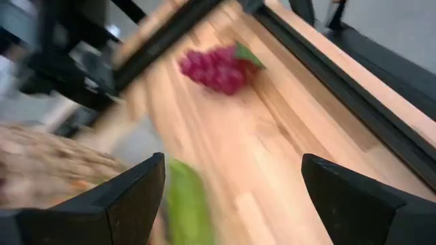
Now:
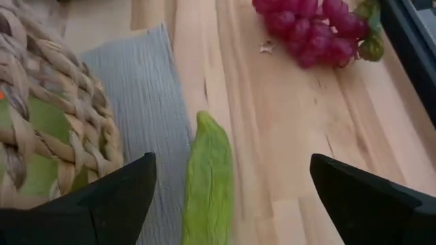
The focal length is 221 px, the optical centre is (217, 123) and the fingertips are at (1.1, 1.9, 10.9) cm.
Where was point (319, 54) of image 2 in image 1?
[229, 83]
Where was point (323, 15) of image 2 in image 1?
[217, 61]
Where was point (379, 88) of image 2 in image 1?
[283, 82]
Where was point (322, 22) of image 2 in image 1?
[219, 65]
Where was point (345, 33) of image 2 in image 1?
[233, 65]
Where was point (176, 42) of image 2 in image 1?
[156, 117]
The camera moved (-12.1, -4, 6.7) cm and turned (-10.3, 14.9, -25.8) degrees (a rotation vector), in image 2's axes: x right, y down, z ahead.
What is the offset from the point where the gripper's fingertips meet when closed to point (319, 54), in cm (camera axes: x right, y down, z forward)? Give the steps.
In image 1: (229, 83)
Lens distortion: small
Without the rotation = (229, 83) rotated by (10.3, -14.9, 25.8) degrees = (199, 37)
Disparity in x = 199 - 319 = -120 px
Pixels from centre = 199 - 217 = -18 px
Depth = (focal length · move right - pixels from centre · move ahead) / disparity = (221 · (-12.1) - (-18) · 6.7) / (-120) = (-2674.1 - (-120.6)) / (-120) = -2553.5 / (-120) = 21.3 cm
Right of the camera ≈ 9.9 cm
Down from the camera ≈ -6.8 cm
From the fingertips = (right, down, depth) - fingertips = (9.9, -6.8, 21.3) - (1.1, 1.9, 10.9) = (8.8, -8.7, 10.4) cm
If I closed now, would that point be between the fingertips? no
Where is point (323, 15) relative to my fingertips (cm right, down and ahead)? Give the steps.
In image 1: (217, 61)
Lens distortion: small
Without the rotation = (217, 61) rotated by (10.3, -14.9, 25.8) degrees = (197, 9)
Disparity in x = 197 - 323 = -126 px
Pixels from centre = 197 - 217 = -20 px
Depth = (focal length · move right - pixels from centre · move ahead) / disparity = (221 · (-12.1) - (-20) · 6.7) / (-126) = (-2674.1 - (-134)) / (-126) = -2540.1 / (-126) = 20.2 cm
Right of the camera ≈ 9.8 cm
Down from the camera ≈ -10.0 cm
From the fingertips = (right, down, depth) - fingertips = (9.8, -10.0, 20.2) - (1.1, 1.9, 10.9) = (8.7, -11.9, 9.3) cm
If I closed now, would that point be between the fingertips? no
